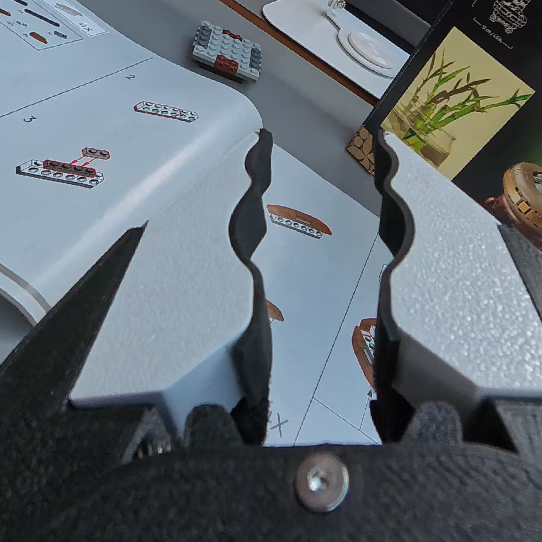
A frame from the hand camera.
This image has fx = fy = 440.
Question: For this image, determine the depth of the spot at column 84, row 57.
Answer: 265 mm.

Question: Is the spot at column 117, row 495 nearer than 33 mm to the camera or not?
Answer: No.

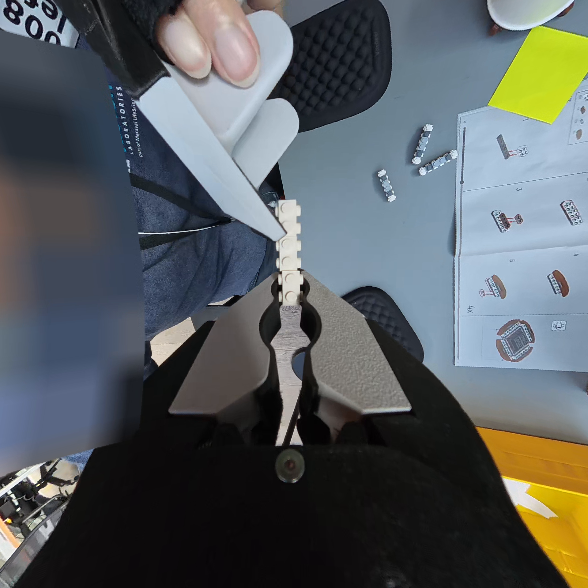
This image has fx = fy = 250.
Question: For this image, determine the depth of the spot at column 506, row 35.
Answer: 294 mm.

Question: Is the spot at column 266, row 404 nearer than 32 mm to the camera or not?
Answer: No.

